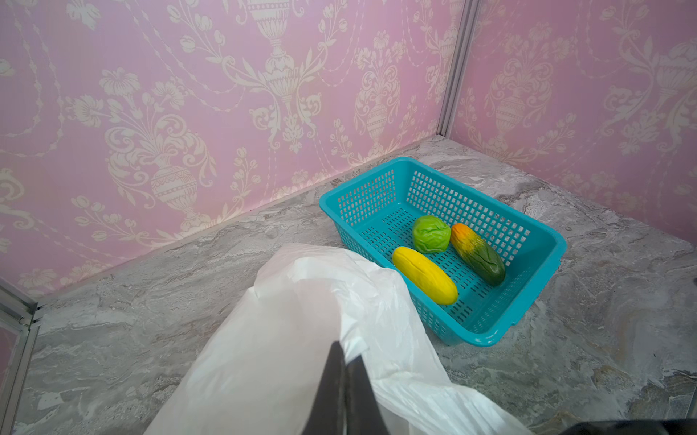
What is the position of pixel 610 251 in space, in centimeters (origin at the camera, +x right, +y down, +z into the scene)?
(53.9, 7.2, 49.7)

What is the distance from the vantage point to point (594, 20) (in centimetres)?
54.3

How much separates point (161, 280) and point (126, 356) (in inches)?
5.27

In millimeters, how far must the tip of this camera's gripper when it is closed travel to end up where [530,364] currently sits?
406

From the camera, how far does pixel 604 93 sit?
1.875ft

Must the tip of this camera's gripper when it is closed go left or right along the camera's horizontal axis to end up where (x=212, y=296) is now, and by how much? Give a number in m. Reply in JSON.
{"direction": "left", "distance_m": 0.246}

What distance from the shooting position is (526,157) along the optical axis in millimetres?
758

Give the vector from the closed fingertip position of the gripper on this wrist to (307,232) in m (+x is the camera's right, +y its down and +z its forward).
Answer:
(-0.088, -0.009, 0.471)

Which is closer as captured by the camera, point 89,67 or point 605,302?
point 89,67

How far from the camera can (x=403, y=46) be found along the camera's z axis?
0.673 metres

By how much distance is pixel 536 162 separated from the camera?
738 mm

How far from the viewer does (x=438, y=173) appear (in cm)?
52.9

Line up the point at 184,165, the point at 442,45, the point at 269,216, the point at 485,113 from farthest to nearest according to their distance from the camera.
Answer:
the point at 485,113 → the point at 442,45 → the point at 269,216 → the point at 184,165

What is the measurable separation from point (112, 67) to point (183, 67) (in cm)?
9.9

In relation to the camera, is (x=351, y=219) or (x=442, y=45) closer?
(x=351, y=219)

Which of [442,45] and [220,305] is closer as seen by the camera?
[220,305]

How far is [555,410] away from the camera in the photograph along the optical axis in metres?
0.317

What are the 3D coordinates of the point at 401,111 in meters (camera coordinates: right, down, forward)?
(0.180, -0.309, 0.790)

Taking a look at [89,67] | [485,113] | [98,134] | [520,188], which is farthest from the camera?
[485,113]

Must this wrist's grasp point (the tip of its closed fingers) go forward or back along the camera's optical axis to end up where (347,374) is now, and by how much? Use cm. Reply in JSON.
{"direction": "back", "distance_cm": 1.9}

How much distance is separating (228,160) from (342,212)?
28.6 cm

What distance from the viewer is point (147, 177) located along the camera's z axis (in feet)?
1.603

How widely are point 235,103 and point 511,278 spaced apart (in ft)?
2.056

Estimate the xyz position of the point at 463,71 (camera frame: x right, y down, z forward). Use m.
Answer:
(0.390, -0.442, 0.812)

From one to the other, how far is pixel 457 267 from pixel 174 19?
0.643 metres

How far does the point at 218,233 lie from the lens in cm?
57.3

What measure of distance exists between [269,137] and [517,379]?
62.5cm
